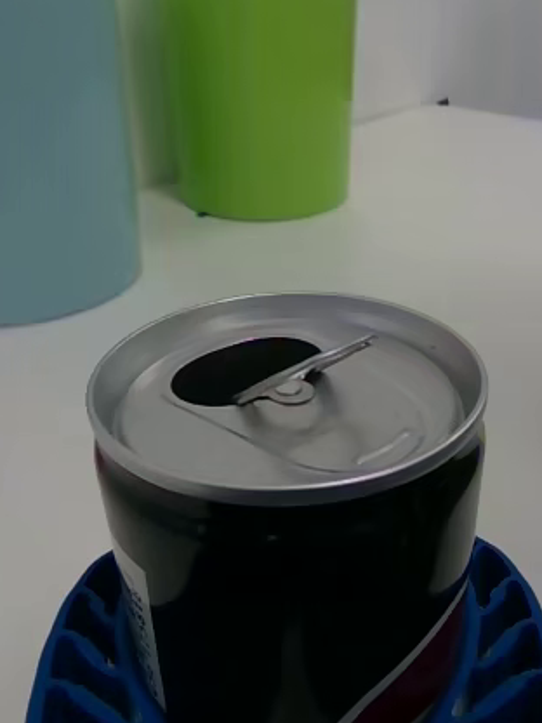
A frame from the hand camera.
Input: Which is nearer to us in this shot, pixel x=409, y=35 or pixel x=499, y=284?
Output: Pixel x=499, y=284.
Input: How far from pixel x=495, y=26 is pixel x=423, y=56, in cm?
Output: Approximately 19.4 cm.
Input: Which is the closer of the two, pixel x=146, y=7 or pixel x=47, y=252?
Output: Pixel x=47, y=252.
